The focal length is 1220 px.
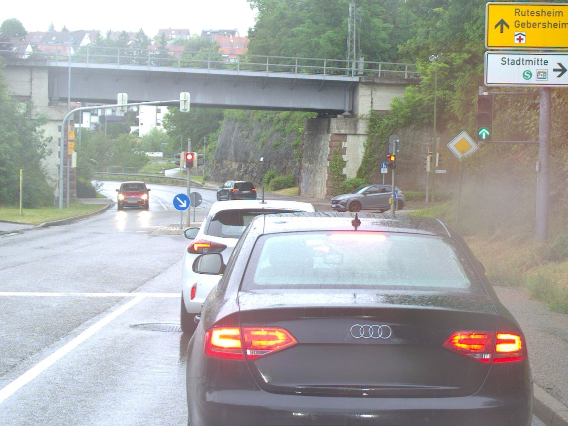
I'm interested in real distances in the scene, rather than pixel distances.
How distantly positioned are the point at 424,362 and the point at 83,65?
72.8 m

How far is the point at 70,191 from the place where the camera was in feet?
253

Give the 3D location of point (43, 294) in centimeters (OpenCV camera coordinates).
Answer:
(-351, 119, 1782)

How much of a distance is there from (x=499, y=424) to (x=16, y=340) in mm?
7845

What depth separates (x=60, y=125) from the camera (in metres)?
76.9

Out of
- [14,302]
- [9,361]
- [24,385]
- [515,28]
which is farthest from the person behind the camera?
[515,28]

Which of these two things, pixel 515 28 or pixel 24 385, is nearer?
pixel 24 385

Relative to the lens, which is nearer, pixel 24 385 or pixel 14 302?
pixel 24 385

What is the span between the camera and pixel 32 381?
956 cm

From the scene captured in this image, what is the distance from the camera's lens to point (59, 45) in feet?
250

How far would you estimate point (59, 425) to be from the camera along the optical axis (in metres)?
7.84

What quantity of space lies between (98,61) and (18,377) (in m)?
68.4

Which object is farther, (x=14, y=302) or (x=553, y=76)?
(x=553, y=76)

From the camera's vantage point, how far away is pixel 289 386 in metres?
5.54

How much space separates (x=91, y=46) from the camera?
76462mm

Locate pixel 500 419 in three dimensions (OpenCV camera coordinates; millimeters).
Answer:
(994, 942, 5578)

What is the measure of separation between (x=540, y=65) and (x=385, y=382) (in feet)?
53.8

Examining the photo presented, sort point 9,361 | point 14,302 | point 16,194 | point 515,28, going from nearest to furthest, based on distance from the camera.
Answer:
point 9,361 → point 14,302 → point 515,28 → point 16,194

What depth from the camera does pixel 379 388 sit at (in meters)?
5.50

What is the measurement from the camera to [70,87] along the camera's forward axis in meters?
77.7

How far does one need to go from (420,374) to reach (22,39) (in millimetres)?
73012

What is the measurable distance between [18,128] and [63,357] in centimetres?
5652

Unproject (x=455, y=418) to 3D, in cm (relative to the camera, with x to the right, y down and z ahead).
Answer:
(79, 94, 557)
